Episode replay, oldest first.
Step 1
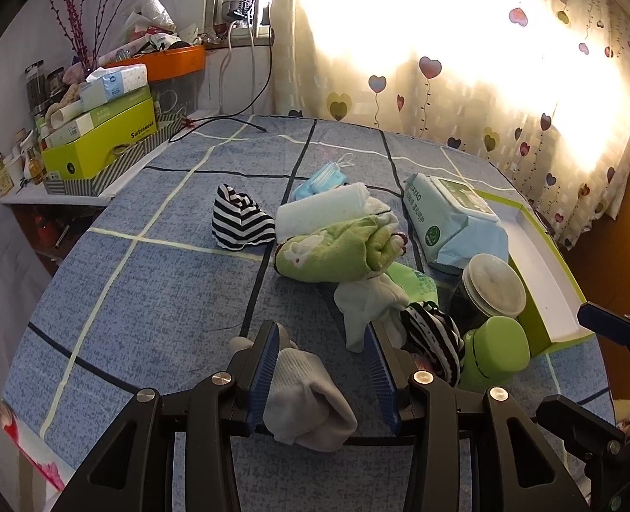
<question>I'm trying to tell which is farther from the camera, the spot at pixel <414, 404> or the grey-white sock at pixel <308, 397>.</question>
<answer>The grey-white sock at pixel <308, 397>, I'd say.</answer>
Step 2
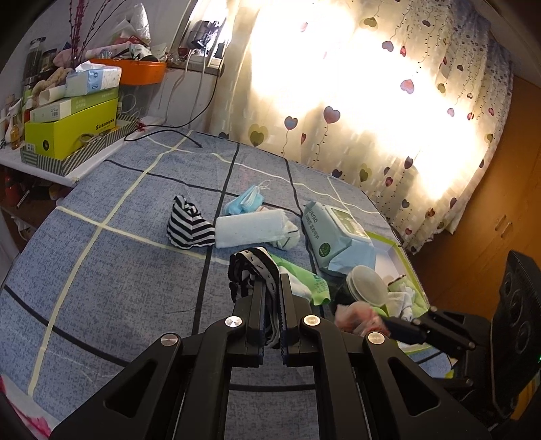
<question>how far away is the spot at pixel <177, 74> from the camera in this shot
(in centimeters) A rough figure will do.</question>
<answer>54 centimeters, roughly.</answer>
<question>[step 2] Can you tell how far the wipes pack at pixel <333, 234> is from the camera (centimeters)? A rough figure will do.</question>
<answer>About 33 centimeters from the camera.</answer>
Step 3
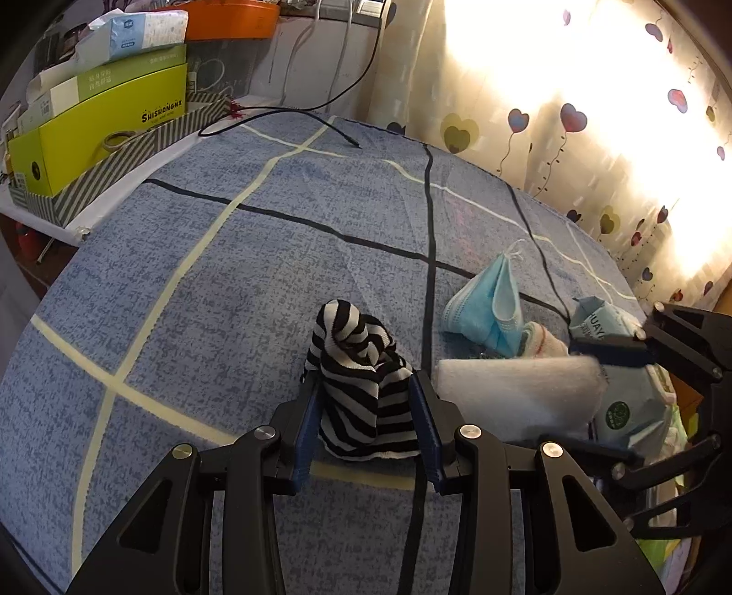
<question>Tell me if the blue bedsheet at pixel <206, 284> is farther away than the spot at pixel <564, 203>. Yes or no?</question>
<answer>no</answer>
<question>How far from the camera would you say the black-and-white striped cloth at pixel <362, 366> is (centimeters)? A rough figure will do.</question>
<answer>The depth is 11 centimeters.</answer>
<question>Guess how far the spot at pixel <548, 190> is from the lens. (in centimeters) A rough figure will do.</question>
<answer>It's roughly 50 centimeters from the lens.</answer>
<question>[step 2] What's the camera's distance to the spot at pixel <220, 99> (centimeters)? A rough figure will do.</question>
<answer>Approximately 53 centimeters.</answer>
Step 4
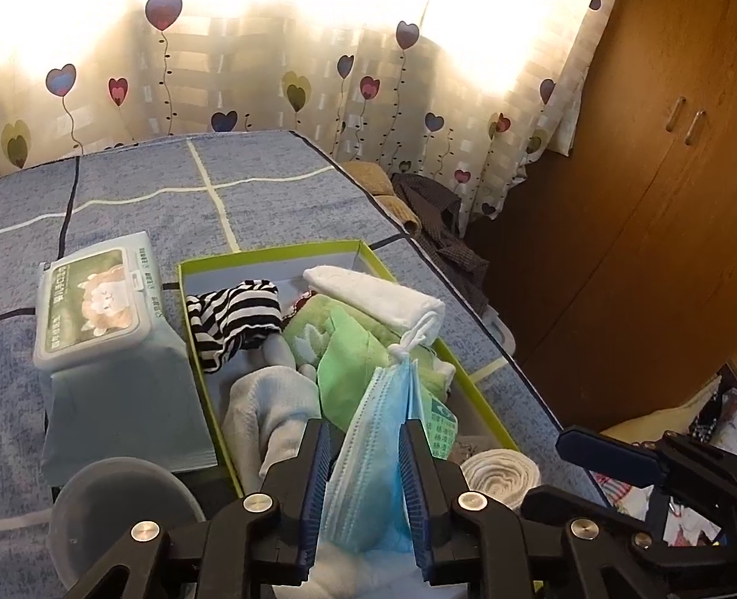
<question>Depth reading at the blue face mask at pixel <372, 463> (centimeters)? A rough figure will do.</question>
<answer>13 centimeters or so.</answer>
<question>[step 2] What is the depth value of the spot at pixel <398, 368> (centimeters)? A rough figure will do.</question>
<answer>Roughly 5 centimeters.</answer>
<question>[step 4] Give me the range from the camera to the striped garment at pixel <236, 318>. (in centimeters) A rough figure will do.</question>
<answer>19 centimeters from the camera.</answer>
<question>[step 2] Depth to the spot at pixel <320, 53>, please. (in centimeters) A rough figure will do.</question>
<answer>About 49 centimeters.</answer>
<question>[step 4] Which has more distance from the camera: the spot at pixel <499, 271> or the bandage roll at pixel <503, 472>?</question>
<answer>The farther one is the spot at pixel <499, 271>.</answer>
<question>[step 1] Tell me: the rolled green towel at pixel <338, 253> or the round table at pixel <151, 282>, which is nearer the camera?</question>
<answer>The nearer one is the rolled green towel.</answer>
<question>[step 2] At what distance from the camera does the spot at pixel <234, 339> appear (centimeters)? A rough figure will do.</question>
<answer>Looks like 7 centimeters.</answer>
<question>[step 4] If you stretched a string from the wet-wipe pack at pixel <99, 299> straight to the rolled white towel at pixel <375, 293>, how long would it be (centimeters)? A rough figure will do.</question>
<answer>Just about 17 centimeters.</answer>
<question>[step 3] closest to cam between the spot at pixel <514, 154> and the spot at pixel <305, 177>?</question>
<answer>The spot at pixel <305, 177> is nearer the lens.</answer>
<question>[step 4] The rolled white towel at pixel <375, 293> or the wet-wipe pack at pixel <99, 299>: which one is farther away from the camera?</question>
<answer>I'd go with the rolled white towel.</answer>
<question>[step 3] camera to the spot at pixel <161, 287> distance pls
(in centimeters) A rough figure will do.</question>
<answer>That's 14 centimeters.</answer>
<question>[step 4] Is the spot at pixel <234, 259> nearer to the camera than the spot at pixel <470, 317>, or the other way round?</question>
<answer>The spot at pixel <234, 259> is in front.</answer>
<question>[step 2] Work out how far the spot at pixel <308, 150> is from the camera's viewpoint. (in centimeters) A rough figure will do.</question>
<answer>75 centimeters from the camera.</answer>
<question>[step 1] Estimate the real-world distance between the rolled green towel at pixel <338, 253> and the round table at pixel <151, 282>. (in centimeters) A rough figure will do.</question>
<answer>Straight line: 19 centimeters.</answer>
